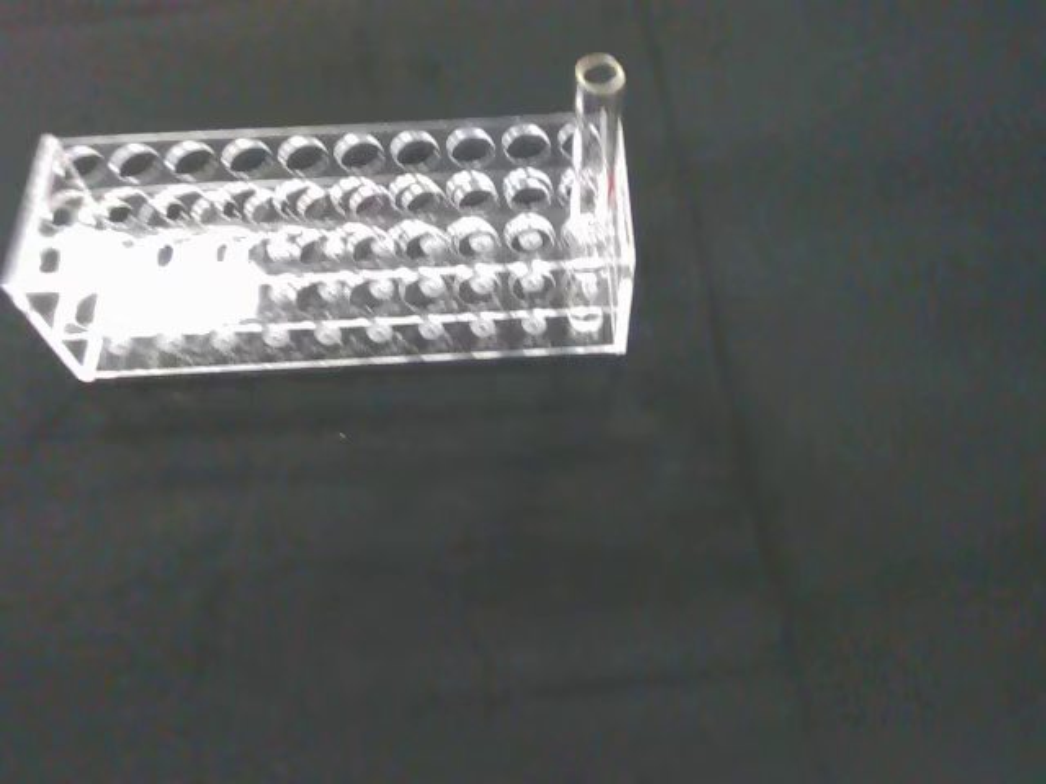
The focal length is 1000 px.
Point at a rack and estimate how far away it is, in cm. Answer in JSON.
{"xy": [329, 245], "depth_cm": 45.0}
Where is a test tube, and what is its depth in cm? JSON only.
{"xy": [597, 147], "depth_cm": 40.9}
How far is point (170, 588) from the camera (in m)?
0.407
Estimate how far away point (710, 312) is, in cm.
46.6
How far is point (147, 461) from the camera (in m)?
0.435
